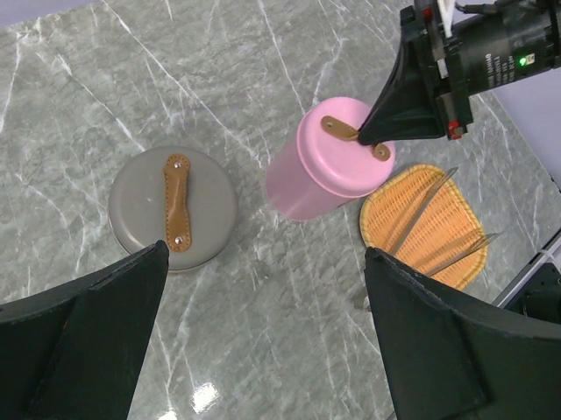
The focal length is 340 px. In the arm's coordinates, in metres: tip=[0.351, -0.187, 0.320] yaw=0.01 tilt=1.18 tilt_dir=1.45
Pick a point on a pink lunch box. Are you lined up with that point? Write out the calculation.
Pink lunch box: at (315, 175)
Where the gripper would land if it went straight down: (202, 289)
Offset right in the image ≈ 0.090 m
Offset up in the image ≈ 0.108 m
Image right, in the arm's axes = (cos(yaw), sin(yaw)) = (cos(0.01), sin(0.01)) = (1.000, 0.010)
Image up, in the arm's axes = (-sin(yaw), cos(yaw)) = (-0.010, 1.000)
Move = offset right × image right + offset up × image up = 0.090 × (1.000, 0.010) + 0.108 × (-0.010, 1.000) = (0.089, 0.109) m
Goal = tip + move = (0.351, -0.187) + (0.089, 0.109) = (0.440, -0.078) m
Length of the move = √(0.089² + 0.109²) = 0.141 m
Lined up (within 0.02 m)? 0.141 ≥ 0.02, so no
